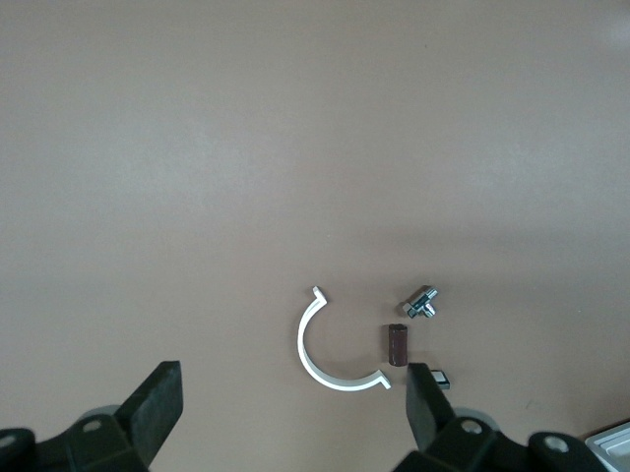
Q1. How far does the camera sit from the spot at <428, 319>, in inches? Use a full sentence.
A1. The estimated depth of the spot at <428, 319> from the camera is 24.2 inches.

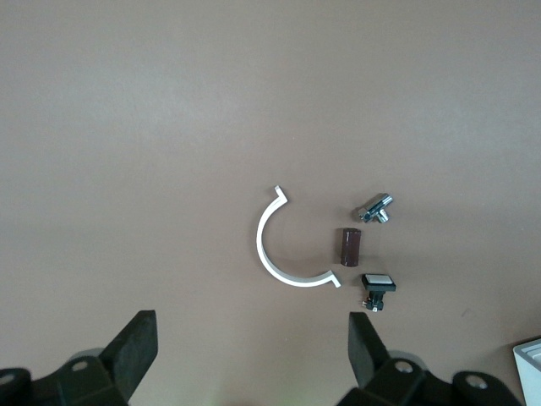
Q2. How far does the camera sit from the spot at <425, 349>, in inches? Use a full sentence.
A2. The estimated depth of the spot at <425, 349> from the camera is 23.7 inches.

